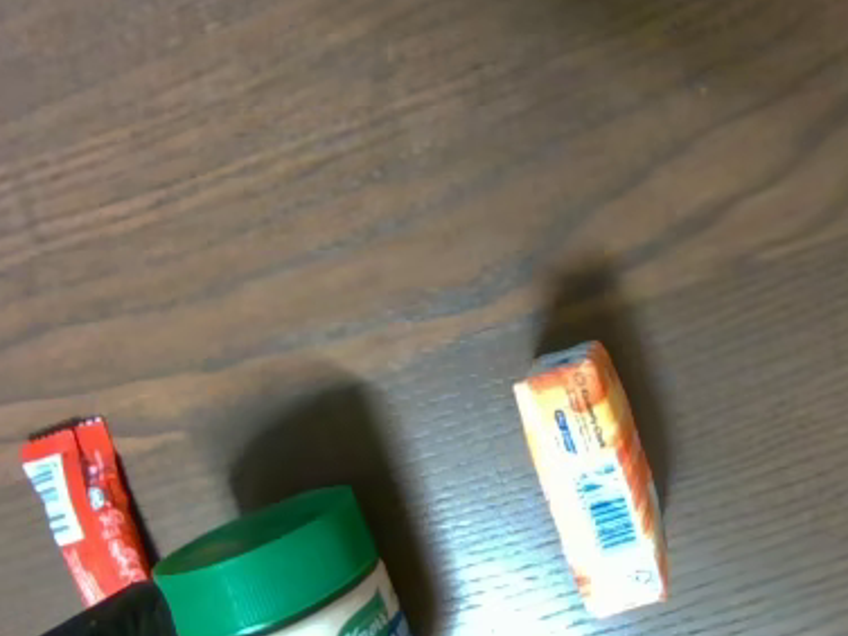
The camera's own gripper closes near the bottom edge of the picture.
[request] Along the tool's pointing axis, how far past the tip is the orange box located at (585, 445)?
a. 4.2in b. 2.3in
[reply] a
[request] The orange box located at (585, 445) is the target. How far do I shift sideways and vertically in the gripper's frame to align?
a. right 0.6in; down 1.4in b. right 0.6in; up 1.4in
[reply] a
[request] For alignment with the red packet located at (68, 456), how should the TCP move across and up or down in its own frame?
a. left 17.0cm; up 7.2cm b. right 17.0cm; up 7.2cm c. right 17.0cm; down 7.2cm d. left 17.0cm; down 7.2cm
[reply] d
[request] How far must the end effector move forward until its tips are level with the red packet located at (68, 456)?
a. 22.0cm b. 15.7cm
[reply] b
